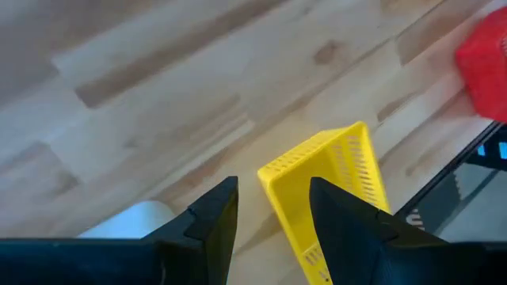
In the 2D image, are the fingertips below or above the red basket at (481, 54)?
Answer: Below.
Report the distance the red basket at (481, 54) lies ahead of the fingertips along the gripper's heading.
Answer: Roughly 25.1 cm.
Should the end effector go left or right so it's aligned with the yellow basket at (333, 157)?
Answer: Right.
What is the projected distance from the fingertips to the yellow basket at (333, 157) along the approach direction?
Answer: Roughly 17.9 cm.
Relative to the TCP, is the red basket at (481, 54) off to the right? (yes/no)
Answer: Yes.
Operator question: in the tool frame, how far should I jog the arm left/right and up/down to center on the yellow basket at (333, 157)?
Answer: Right by 8.0 cm, down by 6.1 cm.
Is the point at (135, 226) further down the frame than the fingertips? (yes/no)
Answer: Yes.
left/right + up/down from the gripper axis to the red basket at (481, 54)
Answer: Right by 27.9 cm, up by 5.3 cm.
